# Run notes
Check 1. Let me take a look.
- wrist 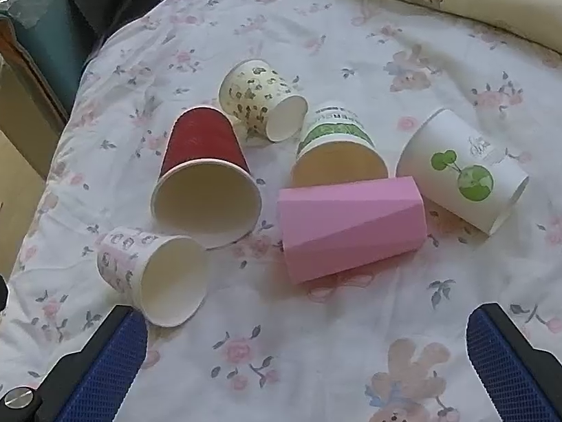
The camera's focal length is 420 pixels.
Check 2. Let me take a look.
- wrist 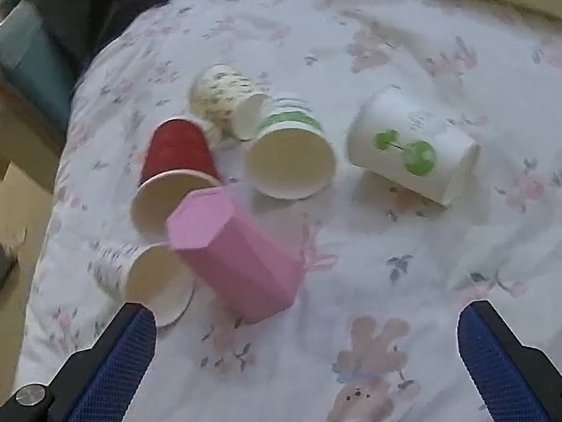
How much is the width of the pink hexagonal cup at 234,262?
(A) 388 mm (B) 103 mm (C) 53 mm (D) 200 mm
(C)

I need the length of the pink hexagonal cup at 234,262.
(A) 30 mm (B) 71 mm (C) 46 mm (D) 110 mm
(D)

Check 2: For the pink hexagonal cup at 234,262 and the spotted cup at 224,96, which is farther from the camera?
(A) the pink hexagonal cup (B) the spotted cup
(B)

